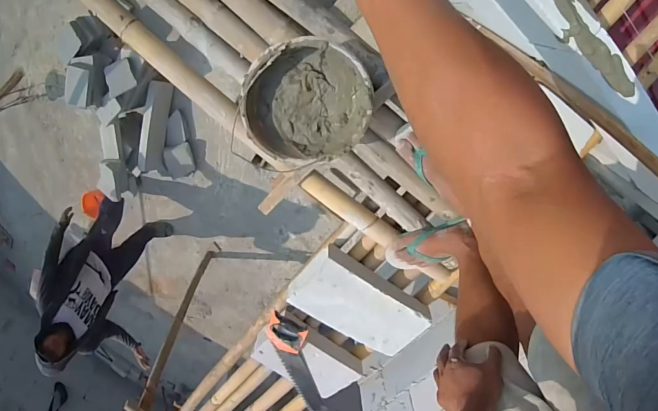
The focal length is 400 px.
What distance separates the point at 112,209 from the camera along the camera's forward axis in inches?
86.44

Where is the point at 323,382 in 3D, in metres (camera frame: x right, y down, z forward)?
(-0.046, 0.576, 1.226)

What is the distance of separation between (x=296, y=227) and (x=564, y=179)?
2627 mm

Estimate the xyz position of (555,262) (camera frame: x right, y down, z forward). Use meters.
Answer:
(0.116, 0.032, 0.181)

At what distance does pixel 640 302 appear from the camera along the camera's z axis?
0.135m

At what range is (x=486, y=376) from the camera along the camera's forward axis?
0.523 metres

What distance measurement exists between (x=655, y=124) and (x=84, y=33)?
2451 mm

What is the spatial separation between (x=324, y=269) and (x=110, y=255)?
1.750 m

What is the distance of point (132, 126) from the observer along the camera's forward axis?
230.9 cm

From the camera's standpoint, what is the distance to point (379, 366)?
155.5 centimetres

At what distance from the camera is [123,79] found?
73.94 inches

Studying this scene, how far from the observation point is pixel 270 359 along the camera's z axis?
3.922 feet

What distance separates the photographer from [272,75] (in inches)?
28.67

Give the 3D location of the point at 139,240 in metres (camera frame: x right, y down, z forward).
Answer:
(-1.343, 0.249, 2.541)

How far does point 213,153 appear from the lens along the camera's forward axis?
2.588 metres
